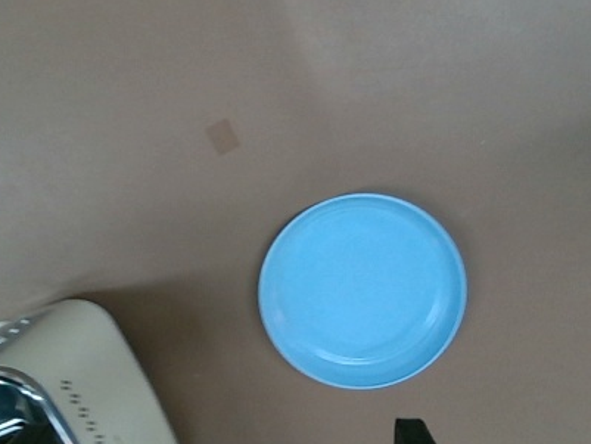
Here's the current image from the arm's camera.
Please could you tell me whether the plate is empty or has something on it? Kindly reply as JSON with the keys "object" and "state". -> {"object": "plate", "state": "empty"}
Point (156, 282) is how far from the toaster @ (106, 404)? Answer in meters. Use a full sentence. -> Point (156, 282) lies at a distance from the toaster @ (106, 404) of about 0.136 m.
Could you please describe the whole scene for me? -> A round blue plate lies on a plain brownish surface, which has a small tan square mark on it. In the lower left corner, part of a cream-coloured appliance with shiny metal trim, possibly a toaster, comes into view. A small black object pokes in at the bottom edge.
What distance is the toaster @ (106, 404) from the camera at? Answer in meters. Use a full sentence. -> The camera is separated from the toaster @ (106, 404) by 0.485 m.
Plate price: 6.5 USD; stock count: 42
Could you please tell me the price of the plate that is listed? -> The listed price of the plate is 6.5 USD.
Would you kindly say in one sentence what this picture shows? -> The picture shows a blue plate on a brownish surface, with part of a cream-coloured appliance at the lower left.
